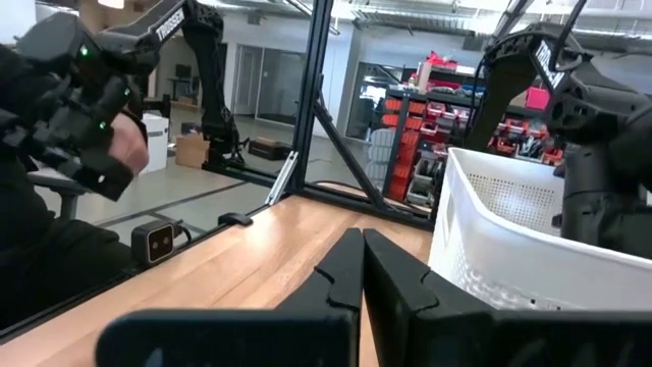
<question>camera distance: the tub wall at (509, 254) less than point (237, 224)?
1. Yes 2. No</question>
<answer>1</answer>
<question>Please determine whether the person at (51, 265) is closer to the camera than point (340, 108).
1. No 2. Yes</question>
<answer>2</answer>
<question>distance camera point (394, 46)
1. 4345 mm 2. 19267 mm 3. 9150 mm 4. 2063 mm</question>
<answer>1</answer>
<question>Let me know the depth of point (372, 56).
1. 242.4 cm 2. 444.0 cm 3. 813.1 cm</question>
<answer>2</answer>
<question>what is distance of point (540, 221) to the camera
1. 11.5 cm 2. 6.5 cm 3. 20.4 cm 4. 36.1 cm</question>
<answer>4</answer>
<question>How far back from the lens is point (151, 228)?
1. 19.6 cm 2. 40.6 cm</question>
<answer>2</answer>
